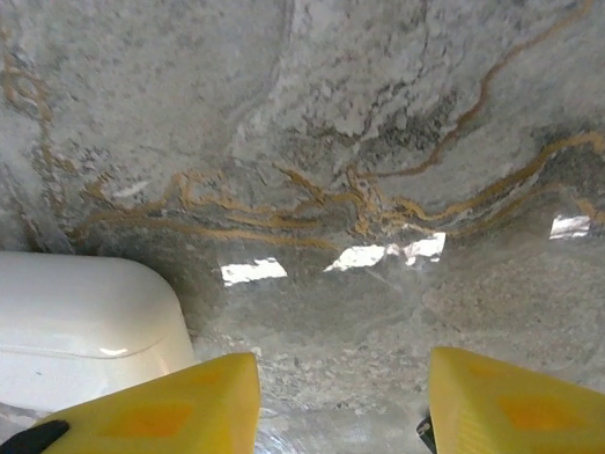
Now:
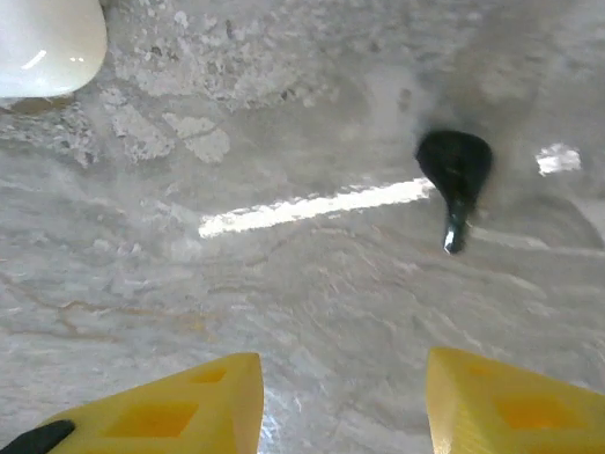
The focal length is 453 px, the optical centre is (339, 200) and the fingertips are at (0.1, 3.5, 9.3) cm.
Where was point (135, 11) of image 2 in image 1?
[218, 341]
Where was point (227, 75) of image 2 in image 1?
[291, 387]
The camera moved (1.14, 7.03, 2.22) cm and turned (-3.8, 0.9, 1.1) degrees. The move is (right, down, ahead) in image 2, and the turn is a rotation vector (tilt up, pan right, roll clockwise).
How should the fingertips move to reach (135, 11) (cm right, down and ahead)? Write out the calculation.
Match in image 1: (218, 341)
Lens distortion: small
Corrected for the turn = (218, 341) rotated by (3.8, -0.9, -1.1) degrees = (215, 311)
Disparity in y = 311 - 11 = 300 px
Pixels from centre = 311 - 200 = 111 px
Depth = (focal length * move down - pixels from centre * move ahead) / disparity = (453 * 7.03 - 111 * 2.22) / 300 = (3184.59 - 246.42) / 300 = 2938.17 / 300 = 9.8 cm
Right of the camera = (x - centre x) * depth / focal length = (135 - 339) * 9.8 / 453 = -4.4 cm
Down from the camera = (y - centre y) * depth / focal length = (11 - 200) * 9.8 / 453 = -4.1 cm
From the fingertips = (right, down, depth) - fingertips = (-4.4, -4.1, 9.8) - (0.1, 3.5, 9.3) = (-4.5, -7.6, 0.5) cm
Between the fingers? no
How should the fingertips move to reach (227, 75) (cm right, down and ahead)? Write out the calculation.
Match in image 1: (291, 387)
Lens distortion: small
Corrected for the turn = (291, 387) rotated by (3.8, -0.9, -1.1) degrees = (288, 354)
Disparity in y = 354 - 75 = 279 px
Pixels from centre = 354 - 200 = 154 px
Depth = (focal length * move down - pixels from centre * move ahead) / disparity = (453 * 7.03 - 154 * 2.22) / 279 = (3184.59 - 341.88) / 279 = 2842.71 / 279 = 10.2 cm
Right of the camera = (x - centre x) * depth / focal length = (227 - 339) * 10.2 / 453 = -2.5 cm
Down from the camera = (y - centre y) * depth / focal length = (75 - 200) * 10.2 / 453 = -2.8 cm
From the fingertips = (right, down, depth) - fingertips = (-2.5, -2.8, 10.2) - (0.1, 3.5, 9.3) = (-2.6, -6.3, 0.9) cm
Between the fingers? no
